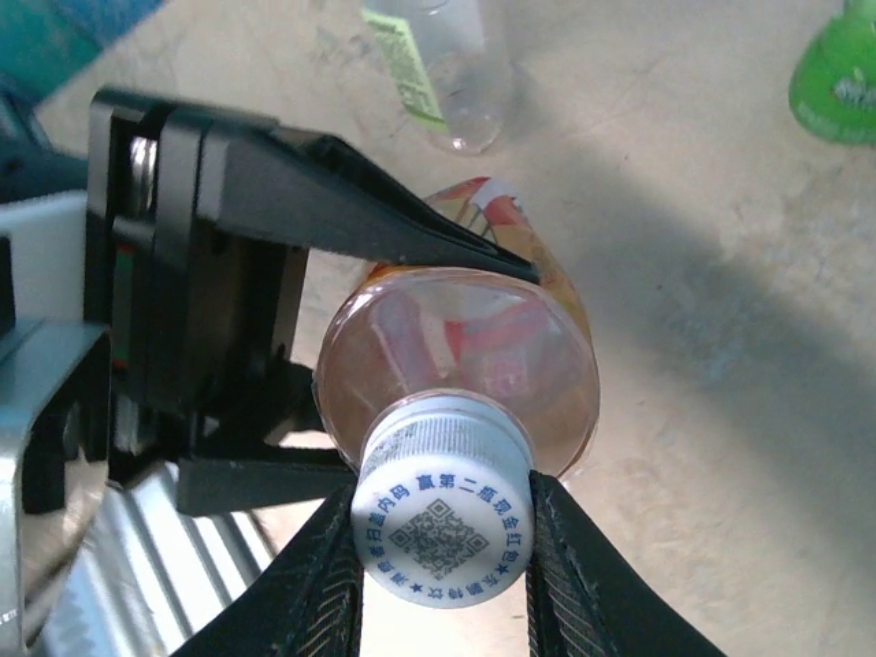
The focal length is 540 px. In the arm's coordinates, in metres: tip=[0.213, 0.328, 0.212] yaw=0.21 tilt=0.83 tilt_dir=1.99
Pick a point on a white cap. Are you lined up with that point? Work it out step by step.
White cap: pixel (441, 526)
Spot straight below the gripper: (535, 505)
Error right in the picture ≈ 0.002 m
Error up in the picture ≈ -0.002 m
Picture right, in the arm's axes = (cos(yaw), sin(yaw)) = (cos(0.21), sin(0.21)) = (0.978, 0.208)
Picture up, in the arm's axes = (-sin(yaw), cos(yaw)) = (-0.208, 0.978)
Move = error right × picture right + error up × picture up = 0.002 × (0.978, 0.208) + (-0.002) × (-0.208, 0.978) = (0.002, -0.002) m
Target = tip + move = (0.213, 0.328) + (0.002, -0.002) = (0.215, 0.326) m
Length of the move = √(0.002² + (-0.002)²) = 0.003 m
Lined up (within 0.02 m)? 0.003 < 0.02, so yes
